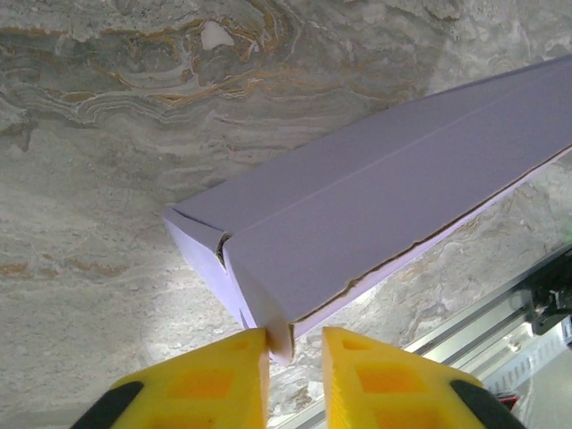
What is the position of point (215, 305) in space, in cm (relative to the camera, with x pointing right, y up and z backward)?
(-5.3, -6.5, -25.1)

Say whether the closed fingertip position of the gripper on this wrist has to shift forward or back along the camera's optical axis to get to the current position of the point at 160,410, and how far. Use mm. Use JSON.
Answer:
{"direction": "back", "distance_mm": 36}

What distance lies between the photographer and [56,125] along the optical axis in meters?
0.203

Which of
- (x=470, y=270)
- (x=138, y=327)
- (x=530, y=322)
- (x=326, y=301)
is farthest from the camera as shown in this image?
(x=530, y=322)

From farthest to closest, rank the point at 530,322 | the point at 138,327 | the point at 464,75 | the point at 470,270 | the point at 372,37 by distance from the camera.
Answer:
the point at 530,322, the point at 470,270, the point at 464,75, the point at 372,37, the point at 138,327

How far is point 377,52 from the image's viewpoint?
28.4cm

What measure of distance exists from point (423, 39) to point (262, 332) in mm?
307

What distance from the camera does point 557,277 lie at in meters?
0.398

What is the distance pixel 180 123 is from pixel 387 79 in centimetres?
17.3

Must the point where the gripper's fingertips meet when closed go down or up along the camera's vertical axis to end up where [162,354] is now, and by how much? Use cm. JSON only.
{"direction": "down", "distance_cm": 6.1}

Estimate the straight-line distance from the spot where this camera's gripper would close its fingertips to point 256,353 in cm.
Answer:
2.2

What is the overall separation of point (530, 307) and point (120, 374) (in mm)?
413

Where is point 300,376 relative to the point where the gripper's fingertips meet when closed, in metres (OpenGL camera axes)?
(0.007, -0.097, -0.192)

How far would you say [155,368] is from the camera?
0.224ft

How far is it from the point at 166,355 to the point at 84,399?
0.055 meters

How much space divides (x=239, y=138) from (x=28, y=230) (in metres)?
0.140

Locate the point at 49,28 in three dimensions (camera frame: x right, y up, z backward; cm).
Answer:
(-13.7, 10.6, -19.7)

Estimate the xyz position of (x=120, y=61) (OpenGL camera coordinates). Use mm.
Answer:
(-104, 94, -213)

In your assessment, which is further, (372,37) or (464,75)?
(464,75)

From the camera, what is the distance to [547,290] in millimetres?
394

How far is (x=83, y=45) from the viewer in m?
0.204

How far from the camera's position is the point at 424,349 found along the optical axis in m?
0.337

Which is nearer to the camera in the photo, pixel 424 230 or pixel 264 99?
pixel 424 230

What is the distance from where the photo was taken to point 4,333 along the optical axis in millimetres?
202

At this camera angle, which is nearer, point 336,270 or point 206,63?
point 336,270

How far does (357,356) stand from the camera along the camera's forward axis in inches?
2.84

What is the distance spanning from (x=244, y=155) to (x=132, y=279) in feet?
0.367
